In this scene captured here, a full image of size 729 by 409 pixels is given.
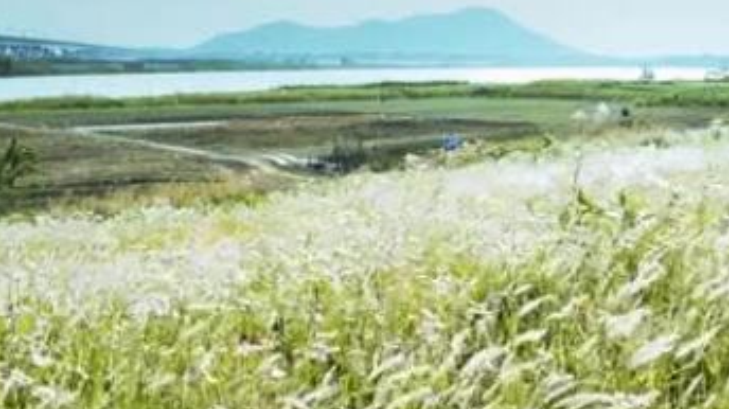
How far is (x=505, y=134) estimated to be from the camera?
75558 mm

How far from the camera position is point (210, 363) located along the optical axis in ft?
16.8

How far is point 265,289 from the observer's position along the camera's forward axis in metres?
7.12

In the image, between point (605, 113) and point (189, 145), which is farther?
point (189, 145)

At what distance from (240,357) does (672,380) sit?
218 cm

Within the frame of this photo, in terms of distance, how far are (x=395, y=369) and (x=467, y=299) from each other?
4.02ft

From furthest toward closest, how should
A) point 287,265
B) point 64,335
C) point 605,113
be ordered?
point 605,113
point 287,265
point 64,335

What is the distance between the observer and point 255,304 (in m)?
6.39

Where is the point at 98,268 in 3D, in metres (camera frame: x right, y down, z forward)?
(-2.41, 0.58, 10.19)

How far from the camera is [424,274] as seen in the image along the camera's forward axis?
22.1 feet

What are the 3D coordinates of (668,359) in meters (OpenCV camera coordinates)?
(1.19, 0.61, 4.37)

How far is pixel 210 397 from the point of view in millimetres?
4692

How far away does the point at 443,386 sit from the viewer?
4.38 metres

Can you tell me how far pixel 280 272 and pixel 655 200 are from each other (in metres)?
3.24

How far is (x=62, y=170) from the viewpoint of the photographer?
65.2 meters

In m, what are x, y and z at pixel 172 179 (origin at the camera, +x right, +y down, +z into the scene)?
(-9.67, -1.28, 56.51)

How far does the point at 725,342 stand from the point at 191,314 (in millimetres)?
3387

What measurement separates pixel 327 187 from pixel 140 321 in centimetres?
2299

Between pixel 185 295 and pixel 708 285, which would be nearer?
pixel 708 285

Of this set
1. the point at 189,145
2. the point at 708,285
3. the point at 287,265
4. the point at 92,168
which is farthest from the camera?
the point at 189,145

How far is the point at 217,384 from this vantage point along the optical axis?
4.85 meters

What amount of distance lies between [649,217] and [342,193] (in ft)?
44.3

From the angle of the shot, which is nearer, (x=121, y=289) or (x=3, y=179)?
(x=121, y=289)
